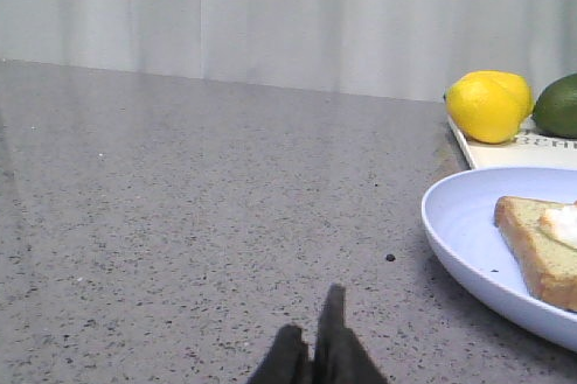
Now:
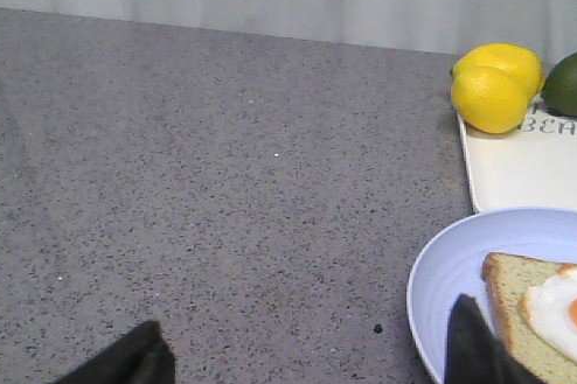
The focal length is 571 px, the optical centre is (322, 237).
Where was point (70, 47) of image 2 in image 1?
[78, 83]
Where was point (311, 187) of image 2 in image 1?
[313, 169]
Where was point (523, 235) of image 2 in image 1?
[533, 192]
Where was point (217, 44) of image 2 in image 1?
[220, 88]
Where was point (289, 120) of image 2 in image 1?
[289, 131]
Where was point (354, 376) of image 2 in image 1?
[368, 289]
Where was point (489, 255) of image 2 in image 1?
[501, 198]
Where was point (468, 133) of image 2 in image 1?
[466, 139]
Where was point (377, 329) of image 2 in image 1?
[389, 258]
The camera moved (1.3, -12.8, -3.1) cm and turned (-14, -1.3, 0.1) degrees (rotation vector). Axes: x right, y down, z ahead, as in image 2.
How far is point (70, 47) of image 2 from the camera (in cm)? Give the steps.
In image 1: (78, 83)
Lens distortion: small
With the camera's turn undone = (78, 83) rotated by (14, 1.3, -0.1) degrees = (68, -78)
Parallax in y = -78 - 47 = -125 px
Pixels from centre = -78 - 237 = -315 px
Depth = (focal length × move down - pixels from centre × move ahead) / parallax = (571 × (-12.8) - (-315) × (-3.1)) / (-125) = (-7308.8 - 976.5) / (-125) = -8285.3 / (-125) = 66.3 cm
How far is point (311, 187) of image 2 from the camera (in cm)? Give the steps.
In image 1: (313, 169)
Lens distortion: small
With the camera's turn undone = (313, 169) rotated by (14, 1.3, -0.1) degrees = (326, 20)
Parallax in y = 20 - 187 = -167 px
Pixels from centre = 20 - 237 = -217 px
Depth = (focal length × move down - pixels from centre × move ahead) / parallax = (571 × (-12.8) - (-217) × (-3.1)) / (-167) = (-7308.8 - 672.7) / (-167) = -7981.5 / (-167) = 47.8 cm
